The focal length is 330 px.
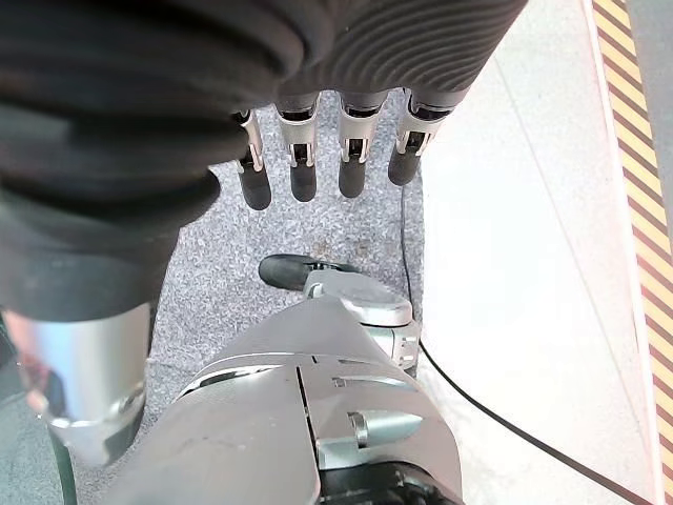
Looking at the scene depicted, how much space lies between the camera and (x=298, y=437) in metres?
0.097

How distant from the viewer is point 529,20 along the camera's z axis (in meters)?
0.703

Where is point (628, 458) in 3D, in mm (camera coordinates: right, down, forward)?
(659, 403, 709)

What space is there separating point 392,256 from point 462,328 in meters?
0.210

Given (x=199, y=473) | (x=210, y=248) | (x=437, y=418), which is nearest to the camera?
(x=199, y=473)

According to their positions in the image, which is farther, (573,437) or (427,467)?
(573,437)

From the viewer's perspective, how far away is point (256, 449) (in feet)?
0.313

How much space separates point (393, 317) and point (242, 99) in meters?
0.261

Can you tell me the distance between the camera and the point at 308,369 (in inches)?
5.53

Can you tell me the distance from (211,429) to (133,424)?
3.2 cm

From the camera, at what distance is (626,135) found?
0.689 meters

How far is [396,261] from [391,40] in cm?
60.1

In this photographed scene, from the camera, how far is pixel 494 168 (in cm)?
68.1

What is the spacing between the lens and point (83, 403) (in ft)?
0.212

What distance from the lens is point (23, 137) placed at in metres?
0.042

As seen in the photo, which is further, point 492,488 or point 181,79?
point 492,488

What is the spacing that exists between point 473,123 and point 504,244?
257 mm

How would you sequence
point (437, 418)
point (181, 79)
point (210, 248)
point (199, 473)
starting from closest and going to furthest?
point (181, 79)
point (199, 473)
point (437, 418)
point (210, 248)

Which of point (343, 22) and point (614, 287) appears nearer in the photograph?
point (343, 22)

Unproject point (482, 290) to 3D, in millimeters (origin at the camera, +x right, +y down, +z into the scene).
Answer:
(325, 41, 680)

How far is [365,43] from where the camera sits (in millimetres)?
76

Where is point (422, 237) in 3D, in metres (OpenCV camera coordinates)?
(0.200, -0.067, 0.665)

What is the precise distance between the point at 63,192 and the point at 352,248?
622mm
